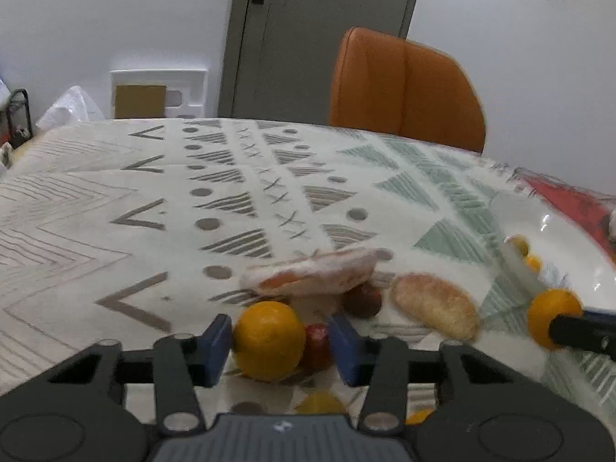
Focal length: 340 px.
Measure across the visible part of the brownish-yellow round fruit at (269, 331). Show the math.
Actual size ~ 3.9 cm
Edges: (268, 381), (270, 301)
Apparent size = sqrt((270 - 268)**2 + (381 - 301)**2) = 80 px
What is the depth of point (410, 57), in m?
0.700
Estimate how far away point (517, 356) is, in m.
0.193
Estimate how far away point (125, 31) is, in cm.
120.5
